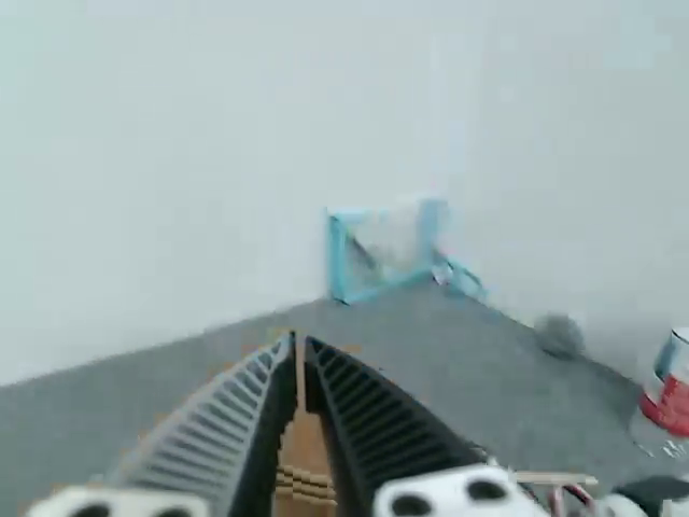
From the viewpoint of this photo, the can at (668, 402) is 44.8 centimeters away.
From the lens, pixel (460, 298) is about 72.3 centimeters away.
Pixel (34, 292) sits 47.3 centimeters from the camera.
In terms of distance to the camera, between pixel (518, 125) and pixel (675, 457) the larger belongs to pixel (518, 125).
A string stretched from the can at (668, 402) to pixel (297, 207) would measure 43.8 centimeters.
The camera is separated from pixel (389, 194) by 70.7 centimeters.
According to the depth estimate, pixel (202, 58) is 47.9 centimeters from the camera.
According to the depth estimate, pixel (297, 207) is 62.1 centimeters from the camera.
